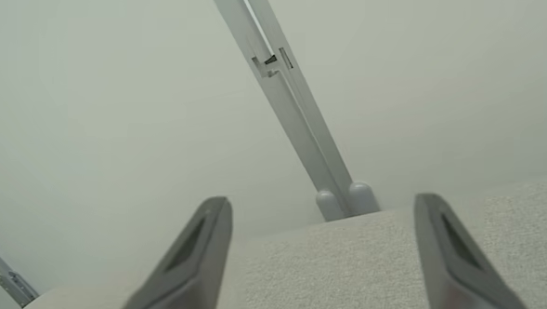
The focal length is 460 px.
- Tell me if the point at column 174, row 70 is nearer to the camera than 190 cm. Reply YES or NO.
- YES
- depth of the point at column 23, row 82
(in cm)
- Its depth is about 94 cm.
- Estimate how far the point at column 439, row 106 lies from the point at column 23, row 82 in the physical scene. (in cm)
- The distance is about 79 cm.
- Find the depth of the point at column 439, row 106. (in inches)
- Looks like 26 in.
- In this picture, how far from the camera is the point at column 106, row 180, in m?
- Its depth is about 1.01 m.
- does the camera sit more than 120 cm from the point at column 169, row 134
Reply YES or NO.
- NO
